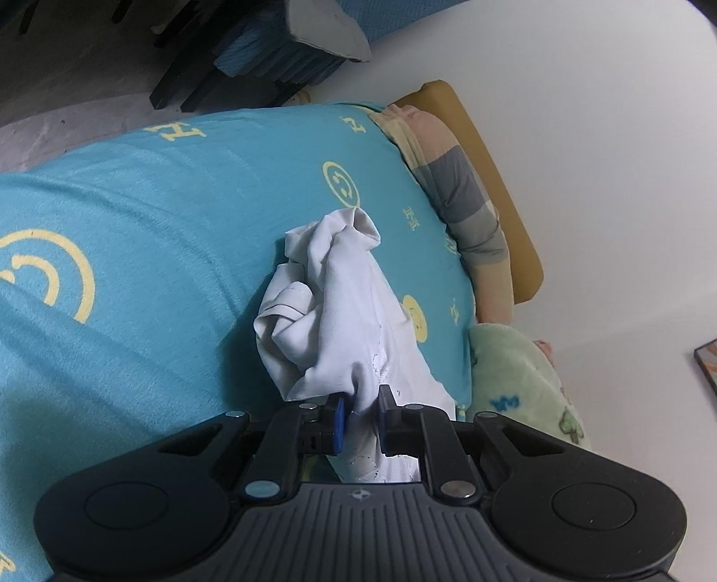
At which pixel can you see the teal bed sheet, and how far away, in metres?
(134,215), 0.170 metres

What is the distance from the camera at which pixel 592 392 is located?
40.32 inches

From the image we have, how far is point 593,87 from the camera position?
75.4cm

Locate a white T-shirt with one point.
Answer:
[345, 313]

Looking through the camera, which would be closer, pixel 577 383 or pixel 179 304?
pixel 179 304

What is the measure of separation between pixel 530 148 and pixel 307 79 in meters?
0.789

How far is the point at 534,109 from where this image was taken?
88.8cm

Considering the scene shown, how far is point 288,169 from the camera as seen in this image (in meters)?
0.331

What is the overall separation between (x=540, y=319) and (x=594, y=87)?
0.982 metres

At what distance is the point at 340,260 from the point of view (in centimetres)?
18.6

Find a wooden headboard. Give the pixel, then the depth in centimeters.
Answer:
(498,188), 100.5 centimeters

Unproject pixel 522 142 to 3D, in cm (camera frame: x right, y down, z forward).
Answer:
(56.6, -59.7, 96.6)

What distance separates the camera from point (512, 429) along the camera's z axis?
8.5 centimetres

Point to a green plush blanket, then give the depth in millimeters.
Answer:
(520, 381), 543 millimeters

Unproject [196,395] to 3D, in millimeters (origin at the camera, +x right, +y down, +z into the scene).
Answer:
(-94, 48, 170)

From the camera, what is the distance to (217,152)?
25.5 cm

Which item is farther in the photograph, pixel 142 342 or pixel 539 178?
pixel 539 178

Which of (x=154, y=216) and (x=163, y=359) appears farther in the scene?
(x=154, y=216)

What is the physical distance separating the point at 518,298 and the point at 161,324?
122.9 centimetres

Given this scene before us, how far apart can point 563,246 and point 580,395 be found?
579 millimetres

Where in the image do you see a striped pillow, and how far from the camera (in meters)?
[461, 197], 0.734 meters

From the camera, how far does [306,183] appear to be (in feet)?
1.138
